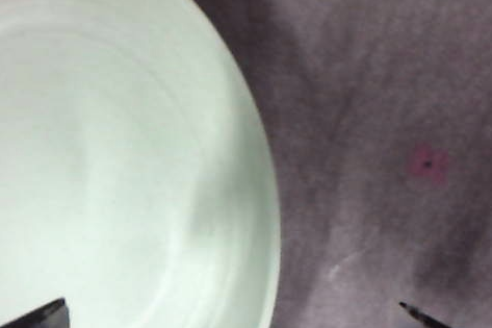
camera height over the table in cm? The camera is at 15.6 cm.
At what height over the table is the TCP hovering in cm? I'd estimate 3.4 cm.
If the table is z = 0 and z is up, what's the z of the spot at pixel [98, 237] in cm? Its height is 0.0 cm.
